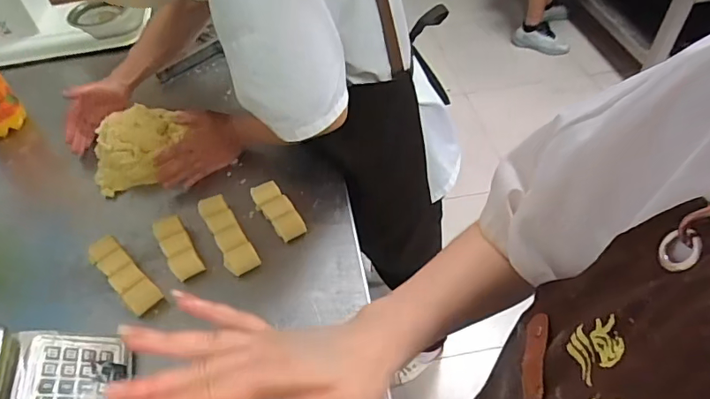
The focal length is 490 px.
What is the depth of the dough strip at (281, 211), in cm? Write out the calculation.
Edge pixels: (258, 185), (299, 236)
Actual span ≈ 10.3 cm
Span in the image = sqrt((299 - 258)^2 + (236 - 185)^2) = 65 px
Depth = focal length * actual span / span in the image = 490 * 10.3 / 65 = 77.6 cm
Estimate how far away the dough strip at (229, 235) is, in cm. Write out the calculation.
Edge pixels: (206, 198), (247, 272)
Actual span ≈ 13.0 cm
Span in the image = sqrt((247 - 206)^2 + (272 - 198)^2) = 85 px
Depth = focal length * actual span / span in the image = 490 * 13.0 / 85 = 74.9 cm
